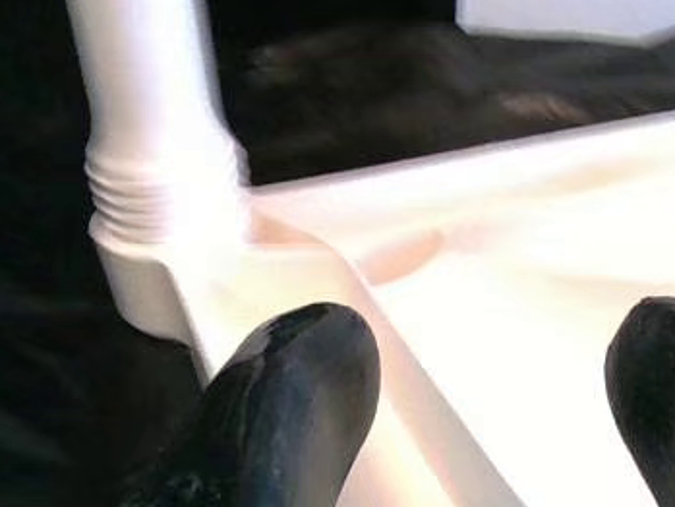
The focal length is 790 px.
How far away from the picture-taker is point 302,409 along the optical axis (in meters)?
0.074

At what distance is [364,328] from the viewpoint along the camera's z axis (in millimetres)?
103

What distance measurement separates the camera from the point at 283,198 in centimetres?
28.8

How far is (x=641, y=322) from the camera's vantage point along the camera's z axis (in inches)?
3.67

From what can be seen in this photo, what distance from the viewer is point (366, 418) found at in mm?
99

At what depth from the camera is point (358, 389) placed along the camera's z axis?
0.092 meters

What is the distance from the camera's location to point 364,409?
0.098 metres

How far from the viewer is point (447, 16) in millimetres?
566
